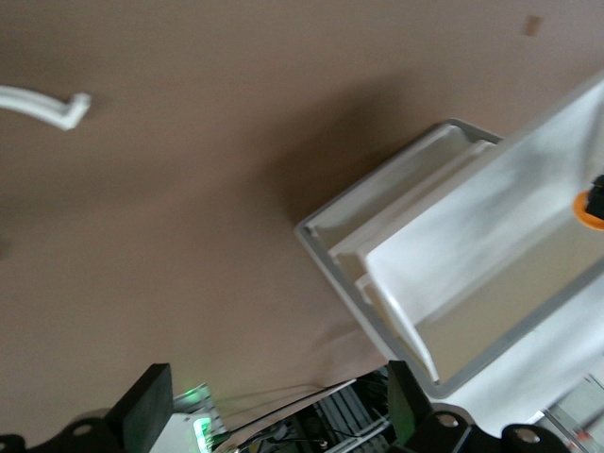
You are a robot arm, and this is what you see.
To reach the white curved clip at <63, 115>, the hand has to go left.
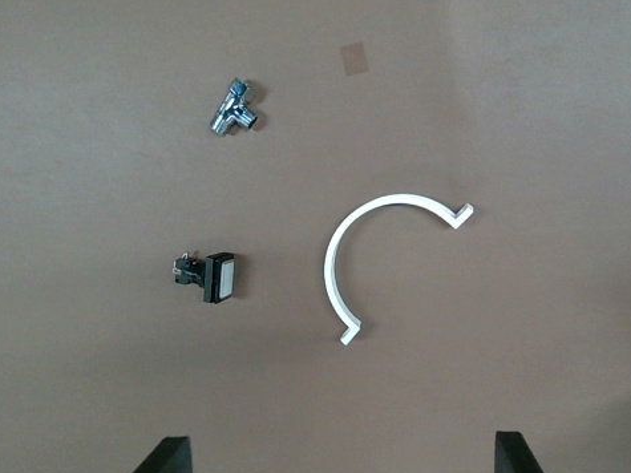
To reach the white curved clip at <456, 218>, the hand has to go right.
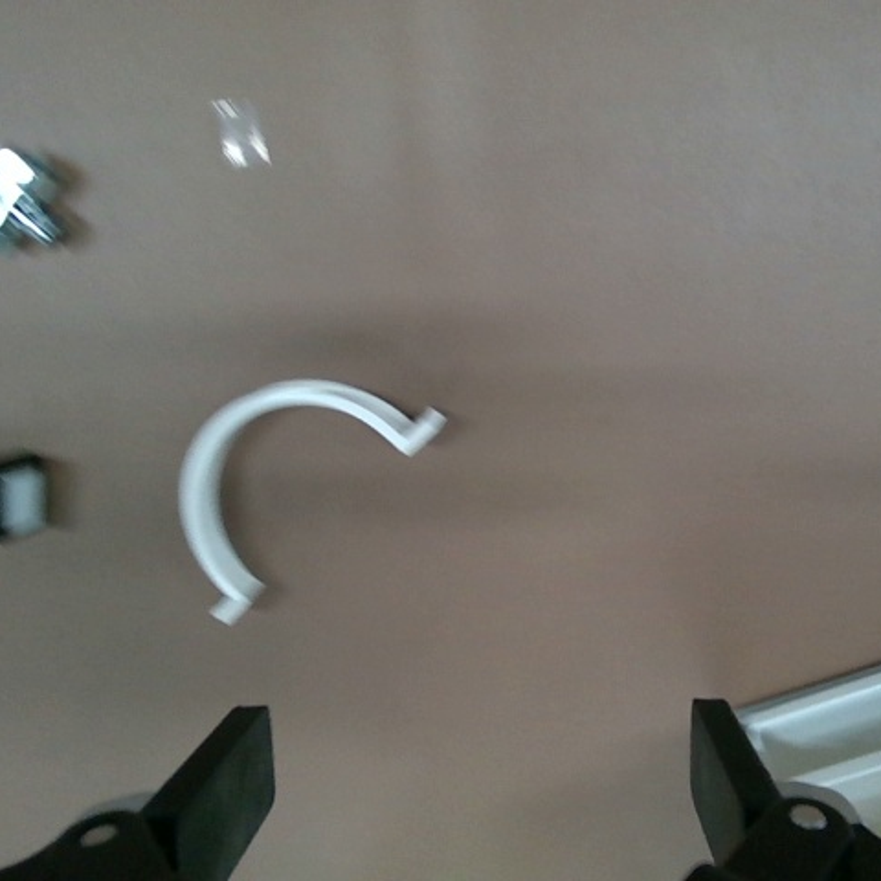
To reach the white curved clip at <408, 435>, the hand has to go left.
